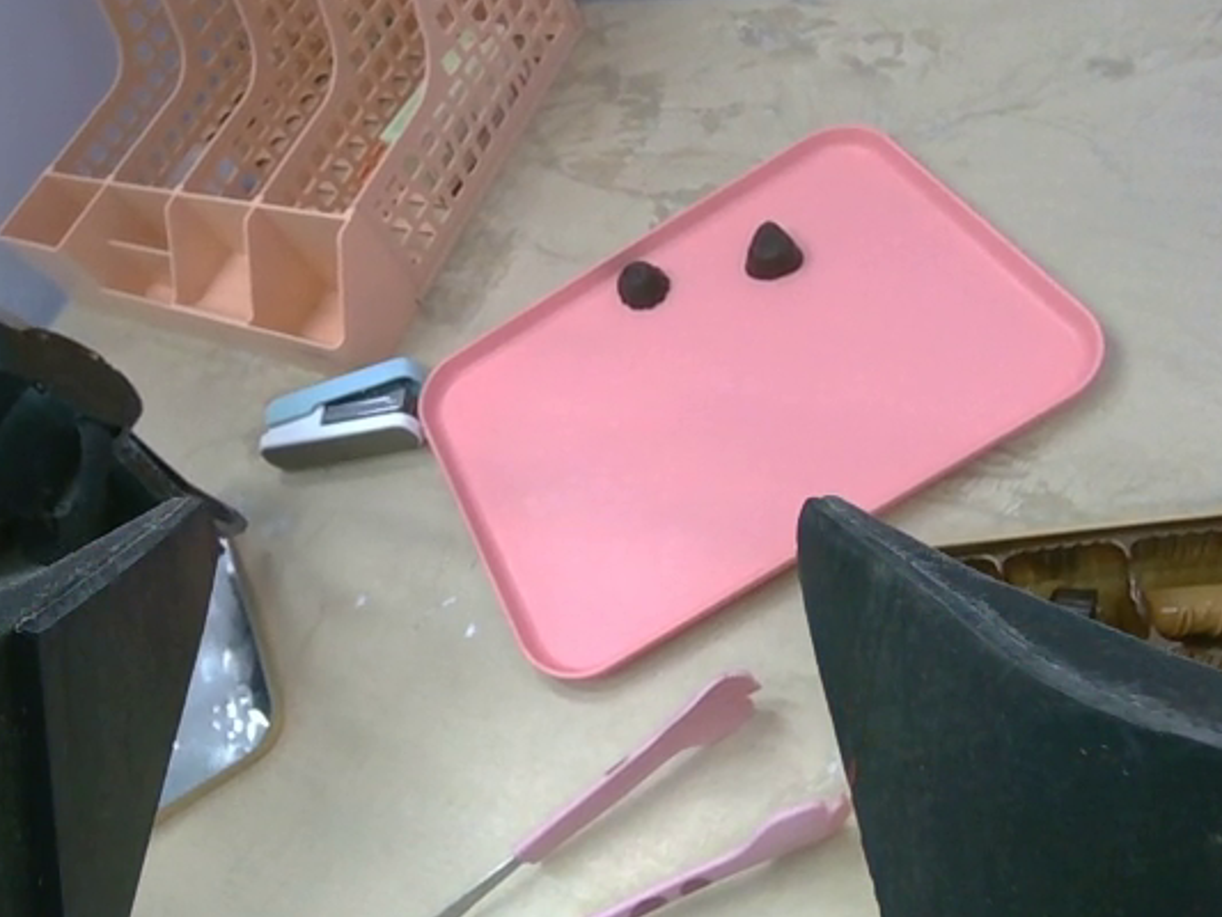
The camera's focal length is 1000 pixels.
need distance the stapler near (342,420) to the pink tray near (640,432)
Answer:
About 176mm.
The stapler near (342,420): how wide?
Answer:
Roughly 49mm.
